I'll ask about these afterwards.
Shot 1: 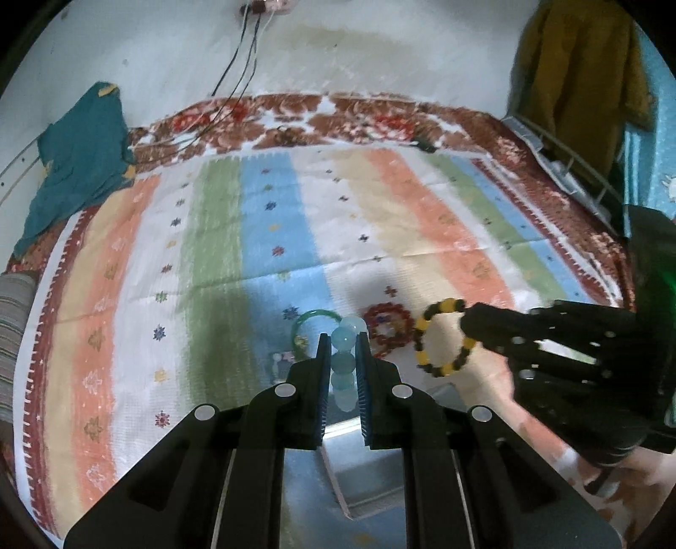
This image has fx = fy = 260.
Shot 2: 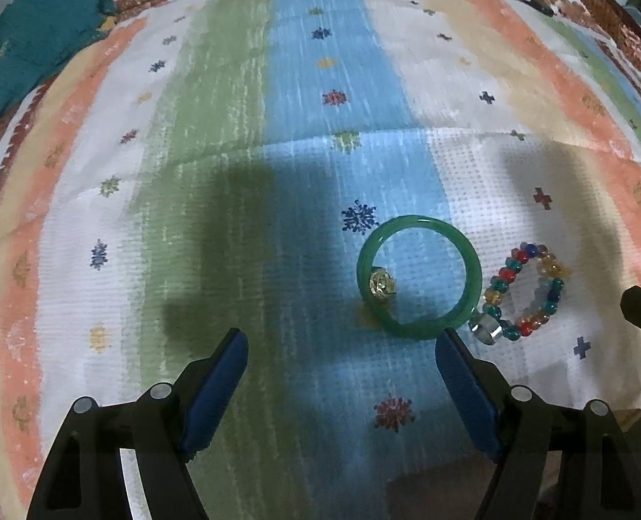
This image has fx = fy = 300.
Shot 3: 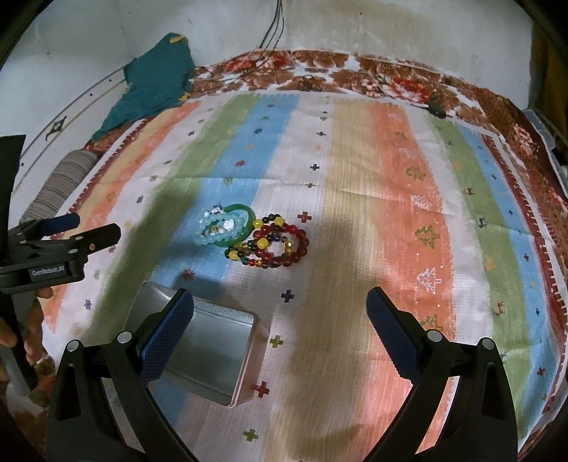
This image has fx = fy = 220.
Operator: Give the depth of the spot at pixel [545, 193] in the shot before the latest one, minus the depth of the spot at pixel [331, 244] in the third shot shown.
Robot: -4.2 in.
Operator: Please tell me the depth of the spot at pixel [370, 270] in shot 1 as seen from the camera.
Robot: Roughly 15.3 in.
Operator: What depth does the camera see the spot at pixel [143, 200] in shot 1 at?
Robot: Roughly 17.3 in.
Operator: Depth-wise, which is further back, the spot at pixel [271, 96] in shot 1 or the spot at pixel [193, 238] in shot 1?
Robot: The spot at pixel [271, 96] in shot 1.
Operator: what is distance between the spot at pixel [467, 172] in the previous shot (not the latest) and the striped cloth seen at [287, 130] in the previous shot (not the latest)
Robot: Roughly 5.3 in.
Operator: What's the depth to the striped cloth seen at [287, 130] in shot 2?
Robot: Roughly 8.2 in.
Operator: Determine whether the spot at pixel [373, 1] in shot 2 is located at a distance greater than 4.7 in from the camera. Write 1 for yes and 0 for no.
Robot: 1
